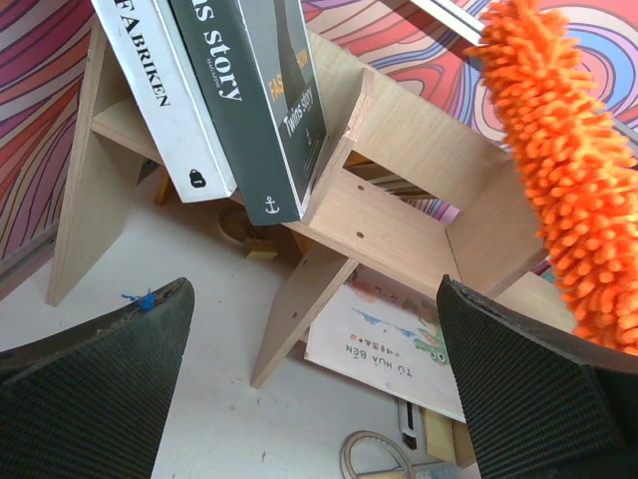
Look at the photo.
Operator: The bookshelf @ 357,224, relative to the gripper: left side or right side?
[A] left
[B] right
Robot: [B] right
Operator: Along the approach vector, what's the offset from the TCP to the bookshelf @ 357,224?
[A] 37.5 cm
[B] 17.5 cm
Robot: [B] 17.5 cm
